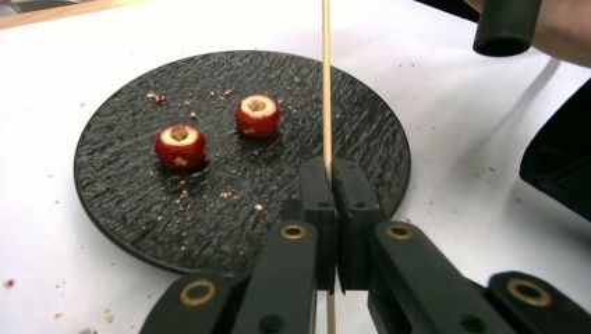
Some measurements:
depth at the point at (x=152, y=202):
16 cm.
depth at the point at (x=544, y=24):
15 cm.
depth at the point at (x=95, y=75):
27 cm.
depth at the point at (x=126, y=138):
19 cm.
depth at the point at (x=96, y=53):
29 cm.
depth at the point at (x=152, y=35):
32 cm.
